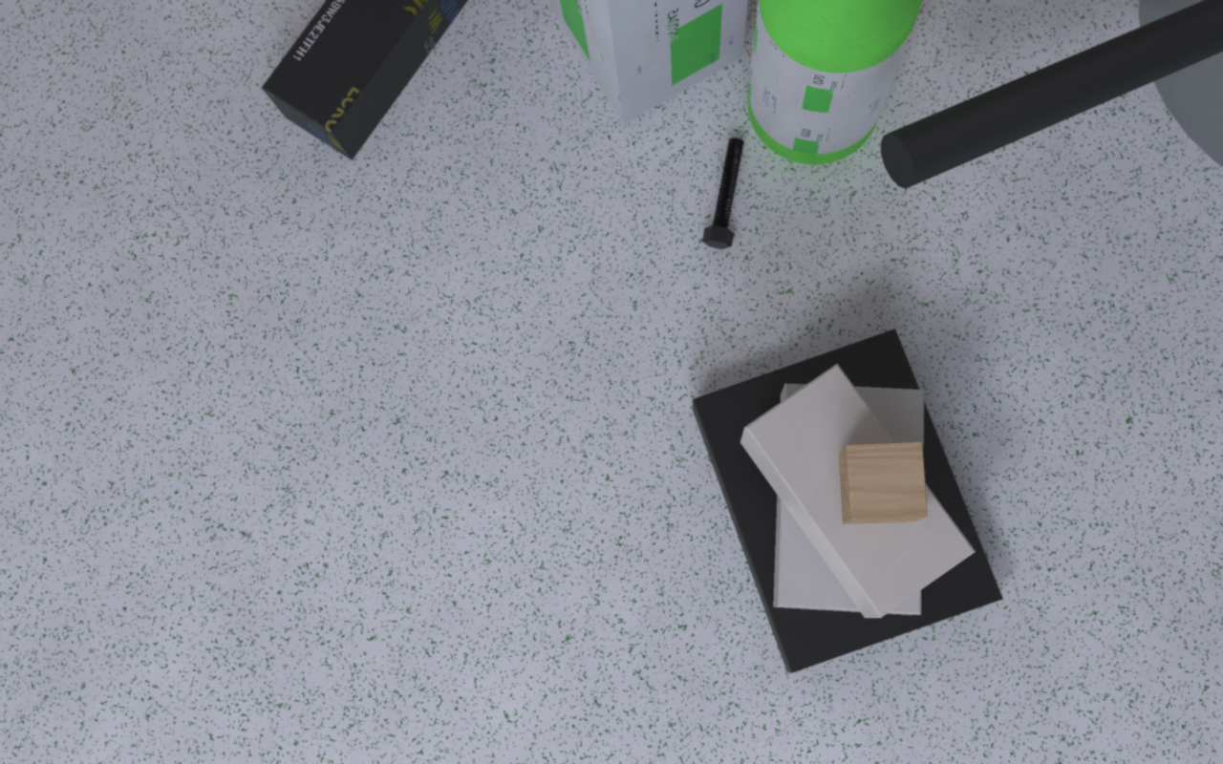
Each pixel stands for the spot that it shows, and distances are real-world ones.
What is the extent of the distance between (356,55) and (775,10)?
20.9cm

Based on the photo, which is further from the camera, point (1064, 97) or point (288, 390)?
point (288, 390)

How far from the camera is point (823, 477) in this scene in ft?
1.599

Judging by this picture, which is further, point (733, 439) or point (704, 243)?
point (704, 243)

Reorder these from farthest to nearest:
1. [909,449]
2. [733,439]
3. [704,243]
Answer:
[704,243] > [733,439] > [909,449]

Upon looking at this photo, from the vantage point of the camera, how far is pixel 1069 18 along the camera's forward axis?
0.624 metres

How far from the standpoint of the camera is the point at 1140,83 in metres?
0.493

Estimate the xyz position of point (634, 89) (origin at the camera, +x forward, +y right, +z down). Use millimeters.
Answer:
(595, 11, -135)

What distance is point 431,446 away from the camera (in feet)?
1.983

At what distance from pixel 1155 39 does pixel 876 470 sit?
19.9 centimetres

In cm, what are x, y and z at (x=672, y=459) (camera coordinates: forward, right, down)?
(59.6, 2.8, 3.6)

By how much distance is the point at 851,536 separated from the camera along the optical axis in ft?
1.584

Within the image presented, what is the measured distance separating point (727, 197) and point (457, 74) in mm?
150

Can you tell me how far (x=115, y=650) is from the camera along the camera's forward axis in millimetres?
596

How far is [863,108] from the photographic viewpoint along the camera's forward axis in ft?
1.835

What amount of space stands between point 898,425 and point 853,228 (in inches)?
4.70

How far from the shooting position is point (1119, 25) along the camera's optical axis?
0.622m
